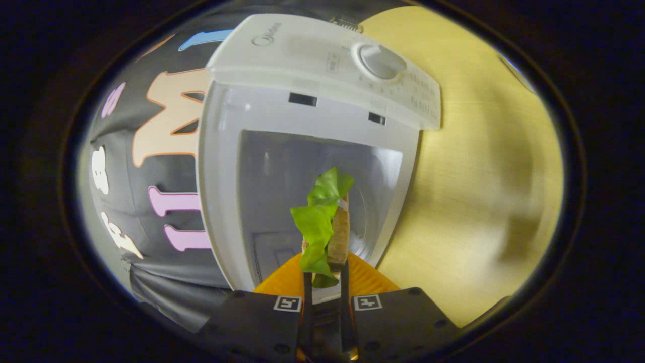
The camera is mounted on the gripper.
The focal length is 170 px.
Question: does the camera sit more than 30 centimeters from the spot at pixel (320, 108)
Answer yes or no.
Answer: No.

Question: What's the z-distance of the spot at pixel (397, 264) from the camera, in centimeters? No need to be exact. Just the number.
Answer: 22

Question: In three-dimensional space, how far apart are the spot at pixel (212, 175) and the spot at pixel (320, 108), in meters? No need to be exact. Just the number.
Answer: 0.10

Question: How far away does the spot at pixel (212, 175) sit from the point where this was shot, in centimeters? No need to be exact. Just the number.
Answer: 10

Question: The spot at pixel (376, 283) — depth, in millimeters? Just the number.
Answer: 81

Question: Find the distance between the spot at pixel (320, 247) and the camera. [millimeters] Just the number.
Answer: 105

